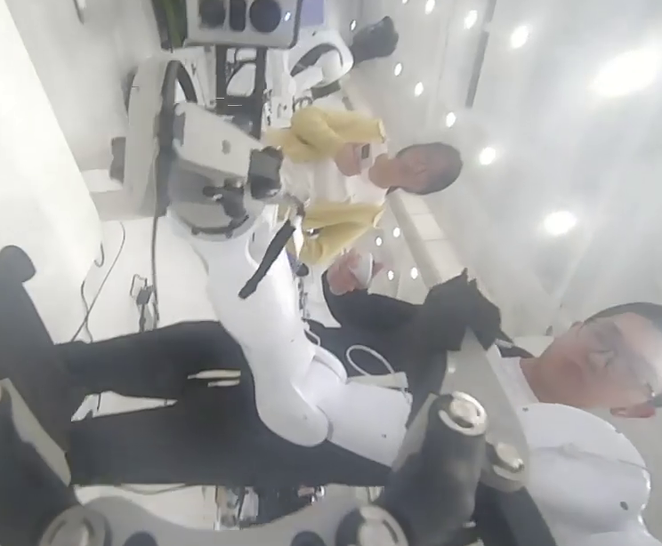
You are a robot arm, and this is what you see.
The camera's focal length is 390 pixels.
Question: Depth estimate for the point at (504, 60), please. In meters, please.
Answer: 5.519 meters

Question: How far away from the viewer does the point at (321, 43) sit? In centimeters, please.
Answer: 214.7 centimeters

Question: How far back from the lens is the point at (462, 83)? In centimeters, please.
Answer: 614.4 centimeters

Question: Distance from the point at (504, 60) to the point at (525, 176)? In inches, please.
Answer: 58.9 inches

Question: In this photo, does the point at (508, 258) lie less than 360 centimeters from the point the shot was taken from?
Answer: No

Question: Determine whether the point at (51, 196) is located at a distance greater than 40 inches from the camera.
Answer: No

